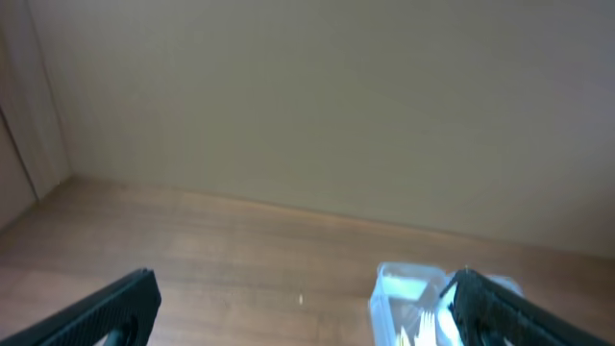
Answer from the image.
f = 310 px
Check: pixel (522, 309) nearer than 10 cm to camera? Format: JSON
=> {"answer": true}
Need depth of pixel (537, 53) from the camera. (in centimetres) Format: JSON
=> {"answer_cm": 54.1}
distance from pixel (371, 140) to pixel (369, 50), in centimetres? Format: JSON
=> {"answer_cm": 18.8}
